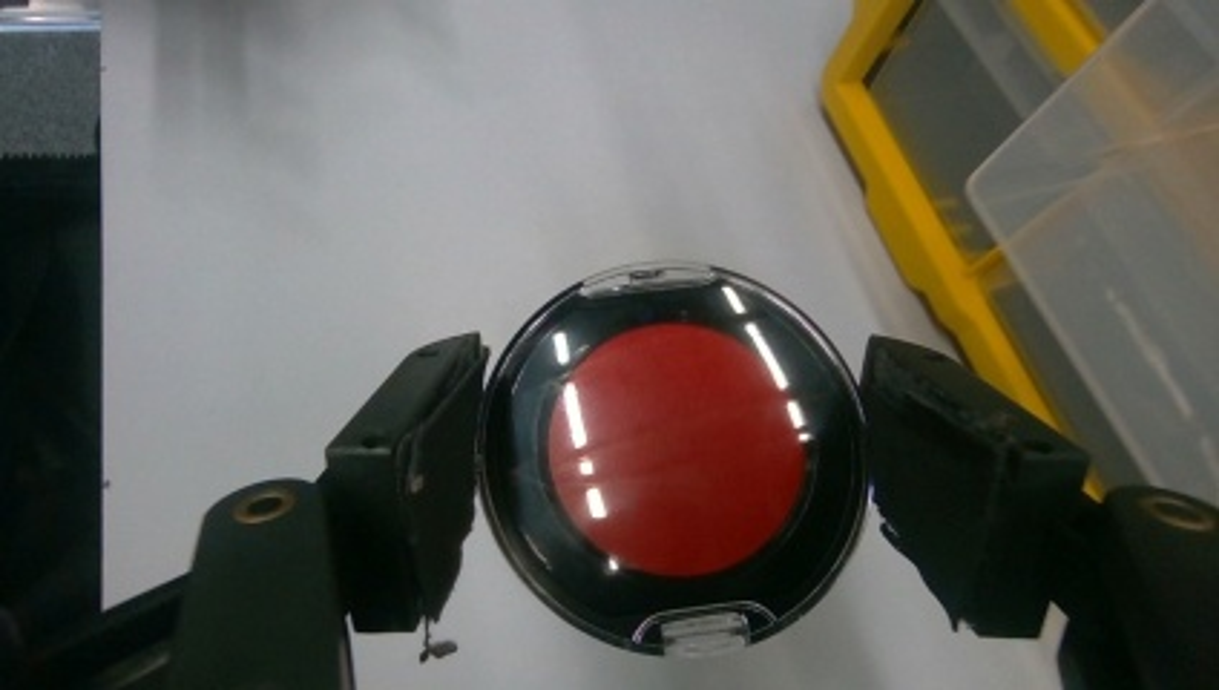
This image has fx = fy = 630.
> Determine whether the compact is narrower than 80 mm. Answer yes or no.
Yes
